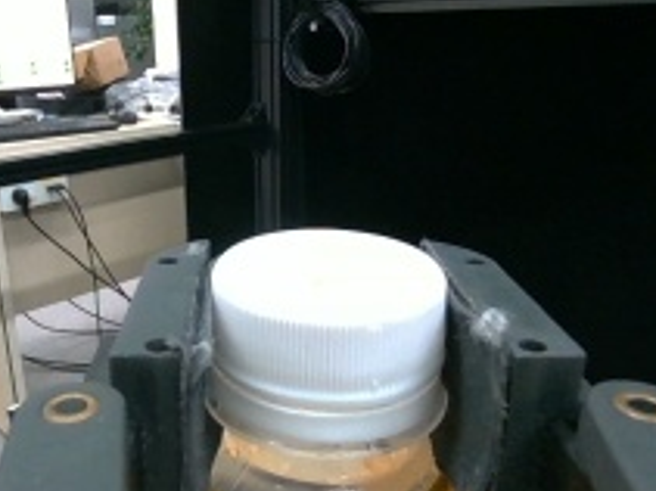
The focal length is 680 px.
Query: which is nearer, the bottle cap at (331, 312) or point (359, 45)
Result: bottle cap at (331, 312)
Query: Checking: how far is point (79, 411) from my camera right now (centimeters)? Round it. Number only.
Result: 7
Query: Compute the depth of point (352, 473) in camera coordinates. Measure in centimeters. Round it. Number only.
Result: 9
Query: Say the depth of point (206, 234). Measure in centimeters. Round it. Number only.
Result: 145
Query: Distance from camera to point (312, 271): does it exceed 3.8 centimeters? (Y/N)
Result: Y
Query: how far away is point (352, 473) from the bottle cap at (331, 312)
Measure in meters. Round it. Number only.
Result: 0.02
